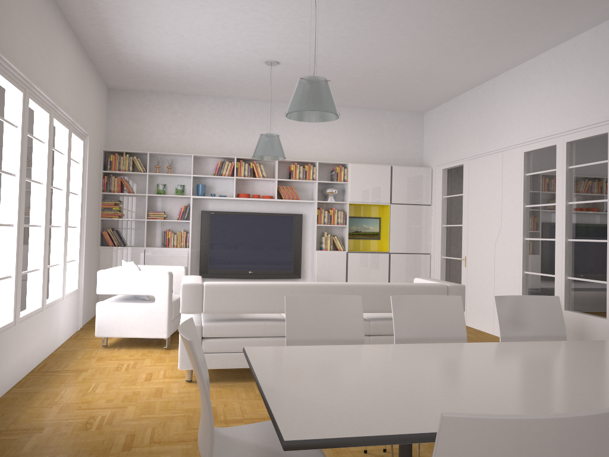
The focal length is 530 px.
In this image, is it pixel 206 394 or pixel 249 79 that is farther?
pixel 249 79

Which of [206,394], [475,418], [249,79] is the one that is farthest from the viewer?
[249,79]

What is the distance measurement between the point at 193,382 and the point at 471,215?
4.91m

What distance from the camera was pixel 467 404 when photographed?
1813mm

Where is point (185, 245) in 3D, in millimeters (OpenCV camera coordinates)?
(-1853, 437, 8236)

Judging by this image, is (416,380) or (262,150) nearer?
(416,380)

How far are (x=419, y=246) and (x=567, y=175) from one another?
135 inches

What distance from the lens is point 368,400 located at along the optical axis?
184 centimetres

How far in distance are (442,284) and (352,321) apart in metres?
2.09

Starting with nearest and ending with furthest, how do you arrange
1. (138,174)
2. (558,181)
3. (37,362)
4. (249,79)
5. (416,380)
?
(416,380) < (37,362) < (558,181) < (249,79) < (138,174)

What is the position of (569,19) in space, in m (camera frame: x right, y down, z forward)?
(2.65, -1.98, 5.27)

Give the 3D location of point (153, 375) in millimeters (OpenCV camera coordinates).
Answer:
(-1342, 1403, 4675)

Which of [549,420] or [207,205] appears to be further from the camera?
[207,205]

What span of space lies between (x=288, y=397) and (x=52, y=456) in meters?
1.93

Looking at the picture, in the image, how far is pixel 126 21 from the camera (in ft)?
18.4

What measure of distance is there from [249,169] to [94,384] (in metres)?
4.67

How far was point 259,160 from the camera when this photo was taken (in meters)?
8.71

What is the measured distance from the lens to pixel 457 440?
1.12m

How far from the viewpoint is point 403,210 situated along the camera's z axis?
8.91m

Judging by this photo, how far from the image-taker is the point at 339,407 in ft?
5.73

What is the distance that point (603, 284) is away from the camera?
5264mm

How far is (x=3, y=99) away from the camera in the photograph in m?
3.98

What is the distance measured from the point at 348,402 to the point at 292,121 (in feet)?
24.6
